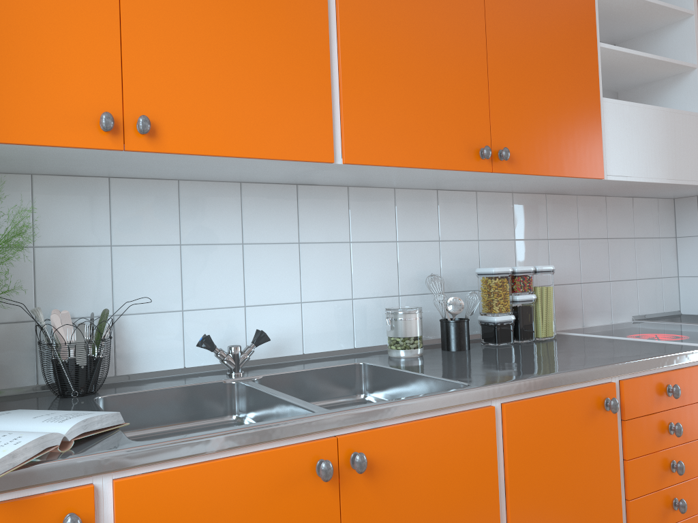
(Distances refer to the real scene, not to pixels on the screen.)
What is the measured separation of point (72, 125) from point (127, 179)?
1.32ft

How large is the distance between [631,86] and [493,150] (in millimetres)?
1202

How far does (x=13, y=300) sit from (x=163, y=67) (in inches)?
27.2

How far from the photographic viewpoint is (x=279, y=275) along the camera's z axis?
6.08 ft

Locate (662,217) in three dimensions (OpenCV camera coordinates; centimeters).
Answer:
(155, -17, 282)

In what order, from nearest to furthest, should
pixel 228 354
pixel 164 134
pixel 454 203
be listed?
1. pixel 164 134
2. pixel 228 354
3. pixel 454 203

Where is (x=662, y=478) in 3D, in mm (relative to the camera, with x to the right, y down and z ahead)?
(910, 613, 1654)

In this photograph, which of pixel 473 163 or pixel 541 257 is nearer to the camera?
pixel 473 163

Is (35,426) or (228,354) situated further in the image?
(228,354)

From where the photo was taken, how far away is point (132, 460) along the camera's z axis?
38.5 inches

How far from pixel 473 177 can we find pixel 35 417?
1392mm

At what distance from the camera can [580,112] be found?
2.02m

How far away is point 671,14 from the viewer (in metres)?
2.39

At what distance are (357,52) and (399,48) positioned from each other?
142 mm

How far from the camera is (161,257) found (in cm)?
168

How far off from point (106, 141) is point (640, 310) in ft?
7.89

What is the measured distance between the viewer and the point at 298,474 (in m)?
1.12

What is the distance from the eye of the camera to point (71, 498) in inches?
36.6

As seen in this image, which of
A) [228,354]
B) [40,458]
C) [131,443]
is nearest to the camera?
[40,458]

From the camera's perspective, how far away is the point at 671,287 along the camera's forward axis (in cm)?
284

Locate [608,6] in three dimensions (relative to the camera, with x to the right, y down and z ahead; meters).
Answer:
(1.05, -0.94, 2.29)

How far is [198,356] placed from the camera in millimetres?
1717
